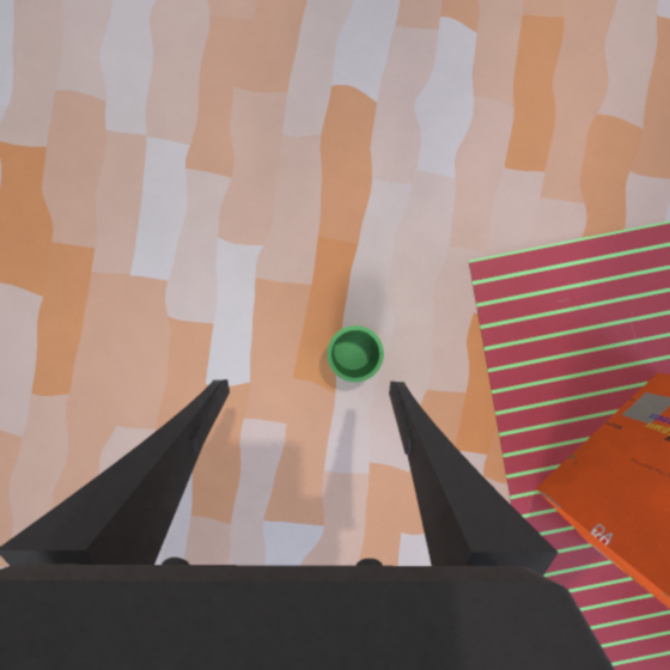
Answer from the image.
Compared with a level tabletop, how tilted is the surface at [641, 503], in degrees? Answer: approximately 90°
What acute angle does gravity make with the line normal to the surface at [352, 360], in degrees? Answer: approximately 0°
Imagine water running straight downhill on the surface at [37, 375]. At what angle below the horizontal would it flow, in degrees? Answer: approximately 0°
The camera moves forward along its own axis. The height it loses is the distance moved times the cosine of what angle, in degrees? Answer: approximately 3°
